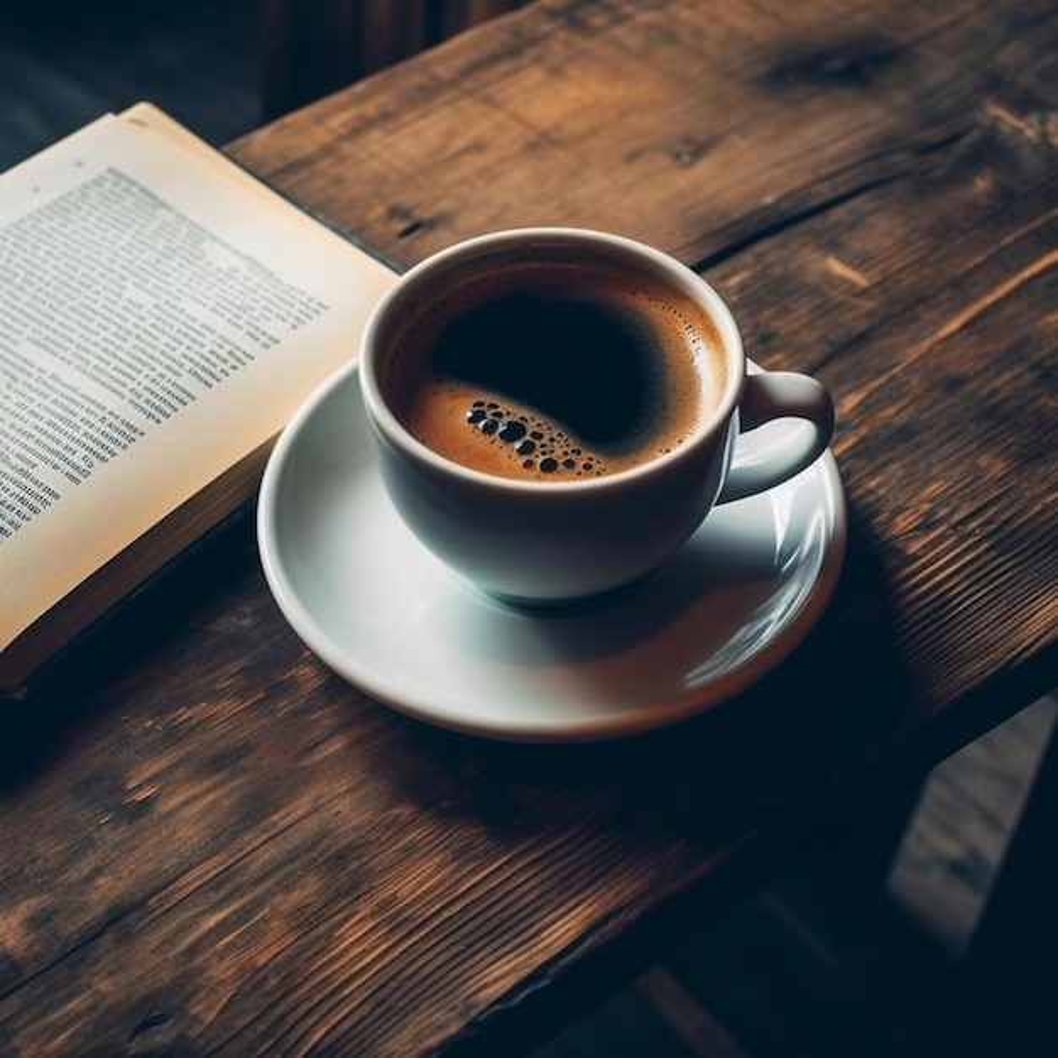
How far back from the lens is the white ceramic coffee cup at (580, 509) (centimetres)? 47.4 centimetres, roughly.
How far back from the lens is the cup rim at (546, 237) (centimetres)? 53.2 centimetres, roughly.
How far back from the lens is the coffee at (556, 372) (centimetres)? 52.6 centimetres, roughly.
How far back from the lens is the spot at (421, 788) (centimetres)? 49.7 centimetres, roughly.
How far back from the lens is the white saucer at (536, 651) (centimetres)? 50.7 centimetres, roughly.
